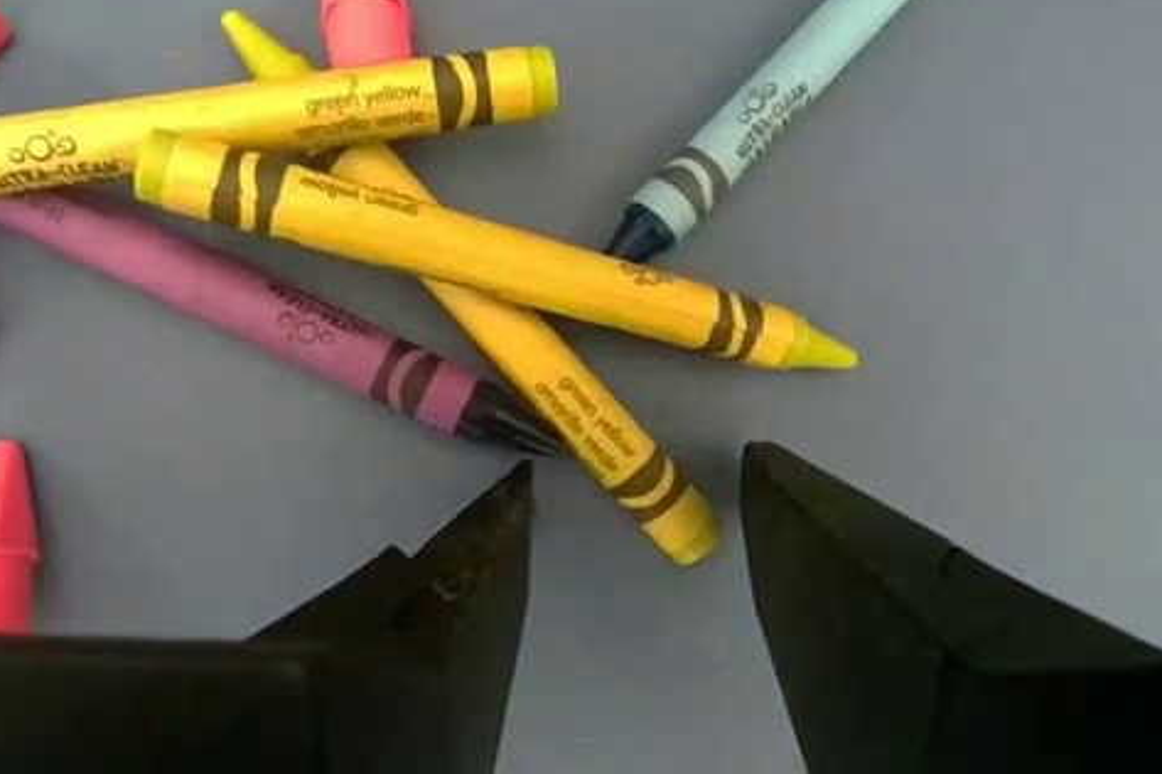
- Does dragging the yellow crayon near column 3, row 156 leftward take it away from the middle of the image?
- yes
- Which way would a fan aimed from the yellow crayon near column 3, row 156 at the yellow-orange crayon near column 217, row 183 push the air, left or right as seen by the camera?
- right
